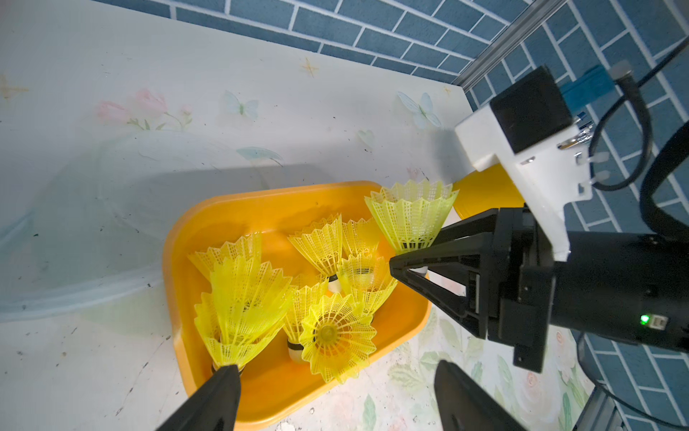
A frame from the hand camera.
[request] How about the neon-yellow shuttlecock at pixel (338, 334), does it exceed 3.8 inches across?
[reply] no
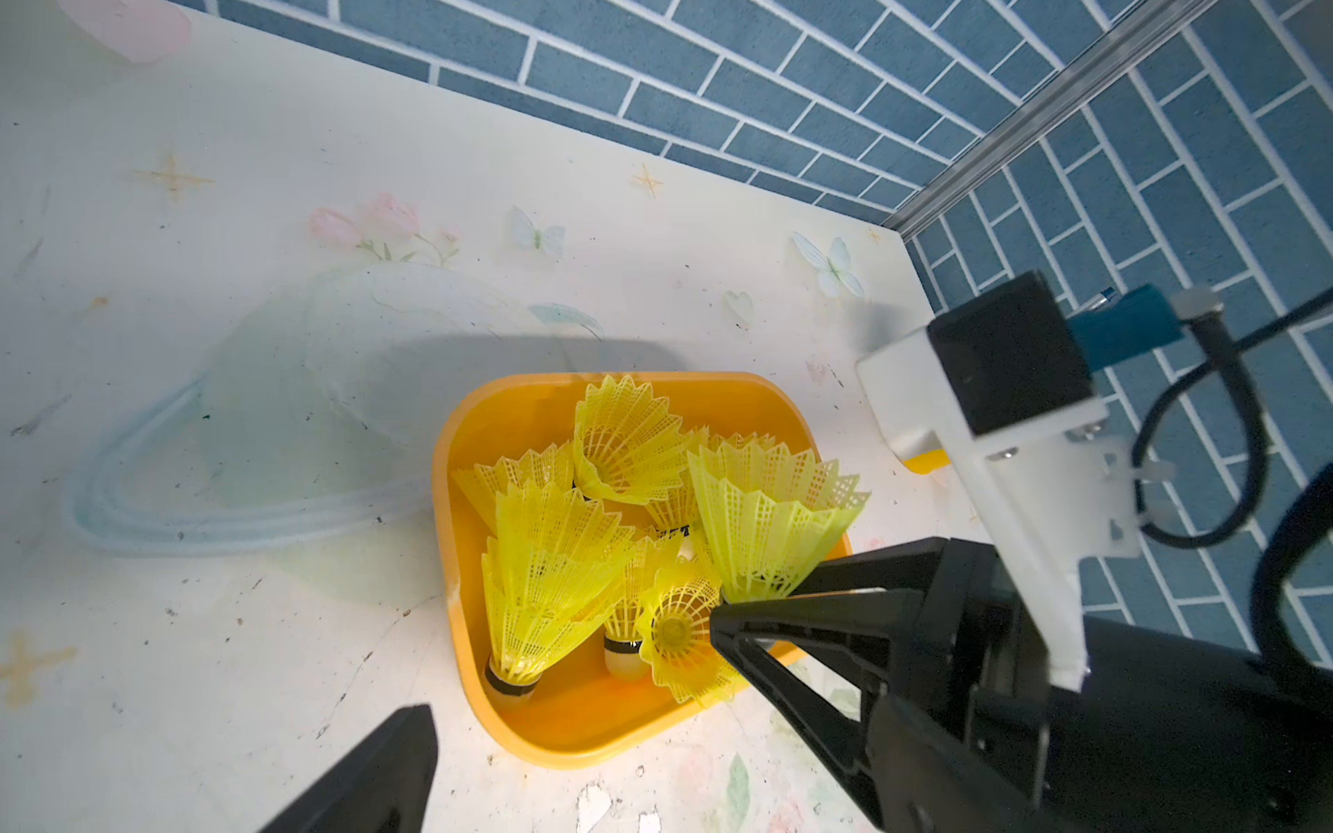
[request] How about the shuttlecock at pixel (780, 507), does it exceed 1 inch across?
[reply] yes
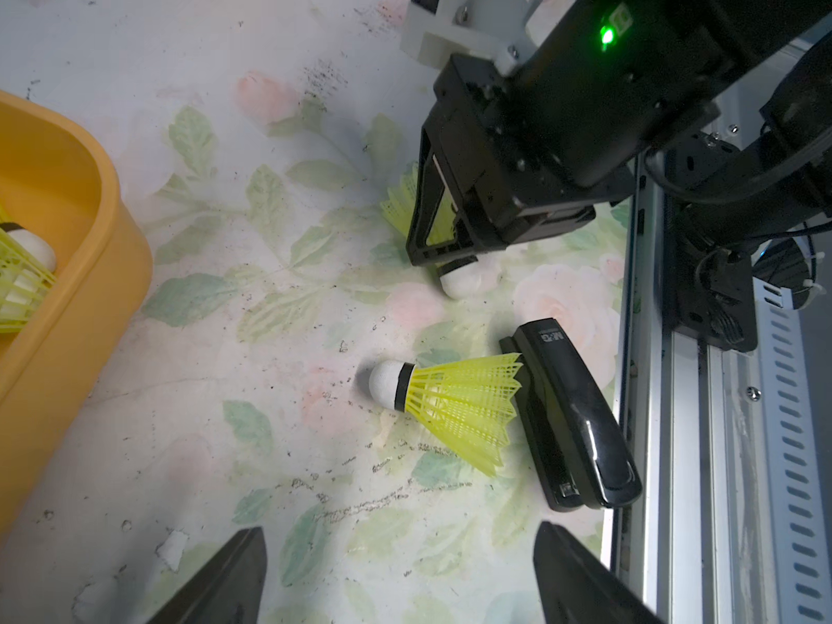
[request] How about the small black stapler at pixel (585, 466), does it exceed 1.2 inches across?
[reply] yes
